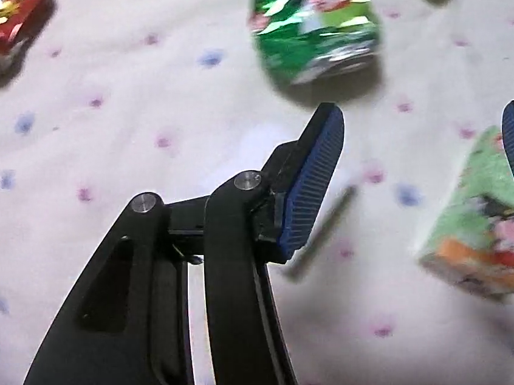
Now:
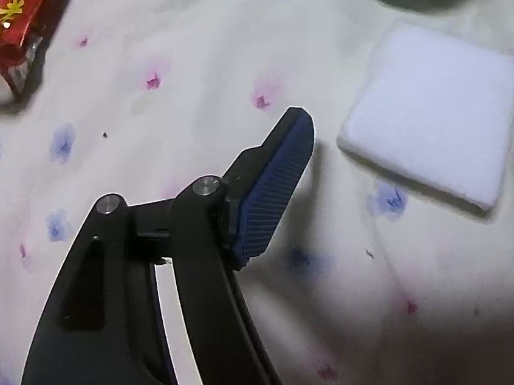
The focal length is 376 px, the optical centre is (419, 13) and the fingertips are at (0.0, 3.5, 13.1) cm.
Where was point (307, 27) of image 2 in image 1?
[208, 97]
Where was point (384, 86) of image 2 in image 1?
[232, 164]
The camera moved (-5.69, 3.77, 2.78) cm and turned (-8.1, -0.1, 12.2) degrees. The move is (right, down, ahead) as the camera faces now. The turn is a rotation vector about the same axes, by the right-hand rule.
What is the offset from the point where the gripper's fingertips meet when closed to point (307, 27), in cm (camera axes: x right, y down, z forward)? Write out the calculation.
Match in image 1: (208, 97)
Lens distortion: too large to triangulate
Estimated depth ~ 16.3 cm
Right of the camera = (x - centre x) * depth / focal length = (307 - 419) * 16.3 / 376 = -4.9 cm
Down from the camera = (y - centre y) * depth / focal length = (27 - 13) * 16.3 / 376 = 0.6 cm
Offset = (right, down, depth) - fingertips = (-4.9, 0.6, 16.3) - (0.0, 3.5, 13.1) = (-4.9, -2.9, 3.2) cm
Between the fingers? no
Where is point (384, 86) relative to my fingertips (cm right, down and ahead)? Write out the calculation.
Match in image 1: (232, 164)
Lens distortion: too large to triangulate
Estimated depth ~ 12.7 cm
Right of the camera = (x - centre x) * depth / focal length = (384 - 419) * 12.7 / 376 = -1.2 cm
Down from the camera = (y - centre y) * depth / focal length = (86 - 13) * 12.7 / 376 = 2.5 cm
Offset = (right, down, depth) - fingertips = (-1.2, 2.5, 12.7) - (0.0, 3.5, 13.1) = (-1.2, -1.0, -0.4) cm
Between the fingers? maybe
